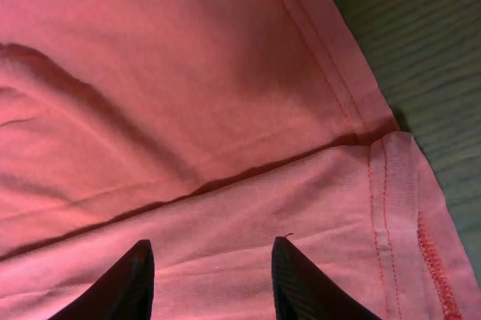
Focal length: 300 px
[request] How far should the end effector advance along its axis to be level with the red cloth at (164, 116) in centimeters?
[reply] 8.8 cm
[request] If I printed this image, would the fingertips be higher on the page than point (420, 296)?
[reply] yes
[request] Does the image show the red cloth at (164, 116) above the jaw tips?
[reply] yes
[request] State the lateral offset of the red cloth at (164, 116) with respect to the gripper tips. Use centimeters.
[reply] left 2.6 cm
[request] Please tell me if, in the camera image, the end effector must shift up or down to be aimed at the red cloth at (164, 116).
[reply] up
